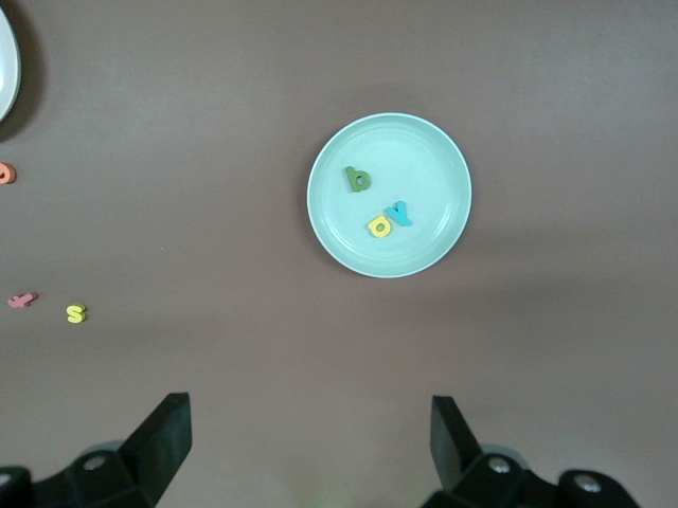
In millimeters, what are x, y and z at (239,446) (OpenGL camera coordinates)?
(-150, -282, -602)

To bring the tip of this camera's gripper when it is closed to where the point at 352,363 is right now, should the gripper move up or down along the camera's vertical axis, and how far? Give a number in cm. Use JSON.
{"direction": "down", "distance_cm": 9.1}

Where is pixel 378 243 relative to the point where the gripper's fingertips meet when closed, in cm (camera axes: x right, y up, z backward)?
(5.8, 7.5, -36.3)

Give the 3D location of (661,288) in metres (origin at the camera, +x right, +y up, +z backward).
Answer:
(0.436, -0.045, -0.553)

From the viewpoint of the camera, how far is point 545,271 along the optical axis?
21.44 inches

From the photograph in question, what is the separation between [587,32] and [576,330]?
0.380m

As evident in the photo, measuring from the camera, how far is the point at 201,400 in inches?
22.95

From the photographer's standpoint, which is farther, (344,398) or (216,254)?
(344,398)

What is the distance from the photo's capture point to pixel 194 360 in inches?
22.34

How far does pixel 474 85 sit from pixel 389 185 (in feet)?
0.510

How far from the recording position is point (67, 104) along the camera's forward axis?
0.485m

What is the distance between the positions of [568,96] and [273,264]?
0.419m

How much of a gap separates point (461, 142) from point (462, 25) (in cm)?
13.1

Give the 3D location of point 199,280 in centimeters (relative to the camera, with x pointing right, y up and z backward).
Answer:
(-18.7, -3.3, -54.0)

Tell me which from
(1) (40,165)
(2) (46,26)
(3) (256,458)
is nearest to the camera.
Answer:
(2) (46,26)

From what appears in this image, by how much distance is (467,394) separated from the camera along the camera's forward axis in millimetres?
587

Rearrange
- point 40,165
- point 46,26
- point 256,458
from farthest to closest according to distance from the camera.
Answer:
1. point 256,458
2. point 40,165
3. point 46,26

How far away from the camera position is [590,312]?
56.0 centimetres

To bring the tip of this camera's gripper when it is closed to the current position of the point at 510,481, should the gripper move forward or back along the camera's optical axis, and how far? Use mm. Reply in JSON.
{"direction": "back", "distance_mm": 66}

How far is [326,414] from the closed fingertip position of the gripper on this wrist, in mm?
460

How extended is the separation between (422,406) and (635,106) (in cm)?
47.9

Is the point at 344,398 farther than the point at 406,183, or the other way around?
the point at 344,398

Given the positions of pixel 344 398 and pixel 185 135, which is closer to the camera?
pixel 185 135

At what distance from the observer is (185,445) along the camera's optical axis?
146 millimetres

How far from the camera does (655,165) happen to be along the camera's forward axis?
514mm

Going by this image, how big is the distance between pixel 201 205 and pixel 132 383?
0.277 meters

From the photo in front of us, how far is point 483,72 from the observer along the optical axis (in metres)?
0.484
